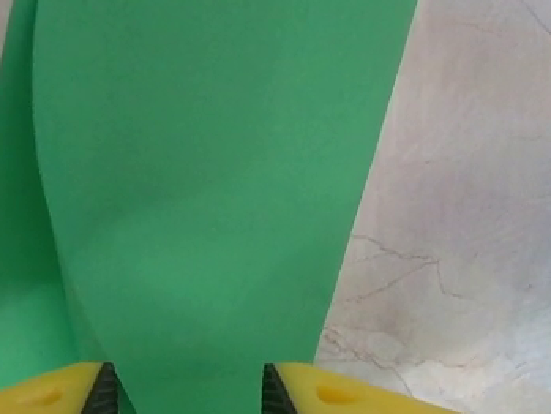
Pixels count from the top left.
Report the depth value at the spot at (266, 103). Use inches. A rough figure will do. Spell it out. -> five inches
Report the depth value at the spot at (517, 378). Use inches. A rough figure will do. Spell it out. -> twelve inches
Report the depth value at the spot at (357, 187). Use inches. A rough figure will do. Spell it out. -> six inches
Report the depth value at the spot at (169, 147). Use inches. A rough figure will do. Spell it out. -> five inches
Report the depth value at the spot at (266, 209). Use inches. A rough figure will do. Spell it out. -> six inches
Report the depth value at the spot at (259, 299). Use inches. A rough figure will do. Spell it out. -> six inches
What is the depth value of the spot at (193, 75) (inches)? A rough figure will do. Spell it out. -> five inches
